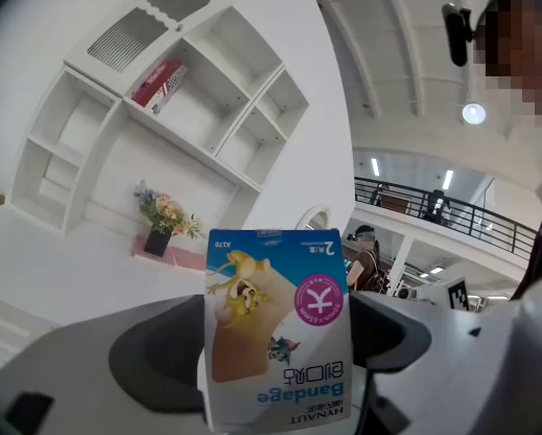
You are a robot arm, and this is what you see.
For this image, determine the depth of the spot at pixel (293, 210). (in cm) Somewhere near 137.3 centimetres.
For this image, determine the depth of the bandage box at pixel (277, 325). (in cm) Somewhere near 8.1 centimetres.
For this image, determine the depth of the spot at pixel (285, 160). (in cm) Somewhere near 115.0 centimetres.
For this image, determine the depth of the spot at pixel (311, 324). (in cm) Somewhere near 7.8 centimetres.
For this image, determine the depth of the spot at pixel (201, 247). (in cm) Somewhere near 91.1 centimetres.
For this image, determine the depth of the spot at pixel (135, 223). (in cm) Somewhere near 64.9 centimetres.
